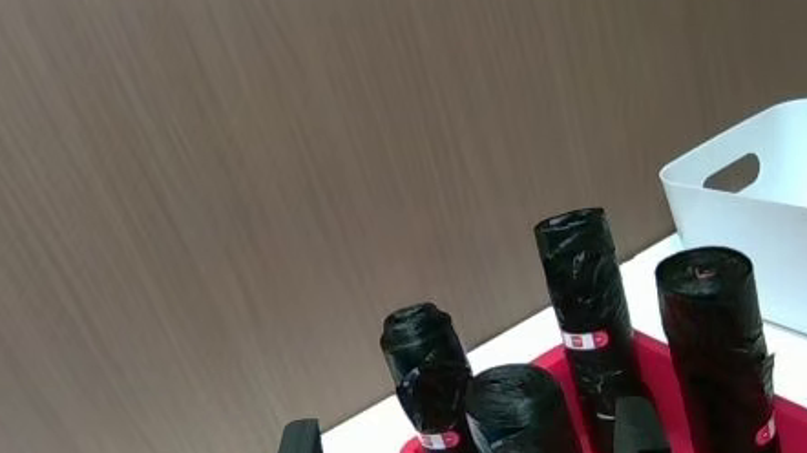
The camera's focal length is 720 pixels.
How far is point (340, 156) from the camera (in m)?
0.569
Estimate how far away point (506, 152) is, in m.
0.637
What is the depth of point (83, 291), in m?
0.501
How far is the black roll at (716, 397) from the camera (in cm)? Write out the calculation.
Physical size ≈ 4.2 cm
Opposite edges: (685, 405), (771, 386)
Size in pixels = √((771 − 685)² + (405 − 386)²) = 88 px
Depth = focal length × physical size / size in pixels = 720 × 4.2 / 88 = 34.4 cm
